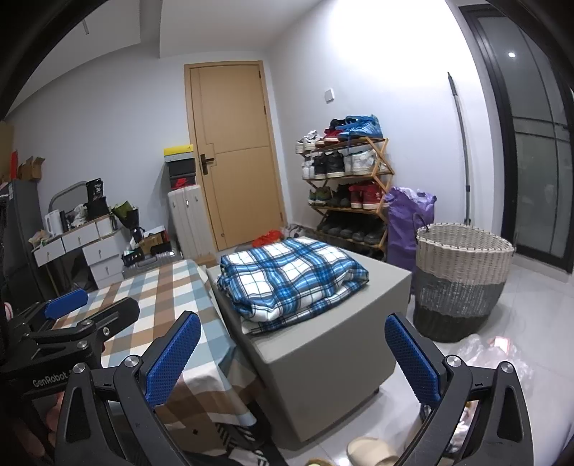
Q: Say the depth of pixel column 260, row 72. Use mm.
A: 1939 millimeters.
Q: Let me check the distance from pixel column 261, row 105 to pixel column 164, row 99. Use mm.
A: 1064 millimeters.
Q: Which is the more faraway one, pixel column 355, row 283 or pixel column 372, row 196?
A: Pixel column 372, row 196.
Q: how far between pixel column 372, row 196 and pixel column 478, row 302
Use mm.
A: 769 millimeters.
Q: Depth to pixel column 384, row 248, please. Use mm.
A: 1196 millimeters.
Q: What's nearer the camera in this picture, pixel column 261, row 105 or pixel column 478, row 302?
A: Pixel column 478, row 302.
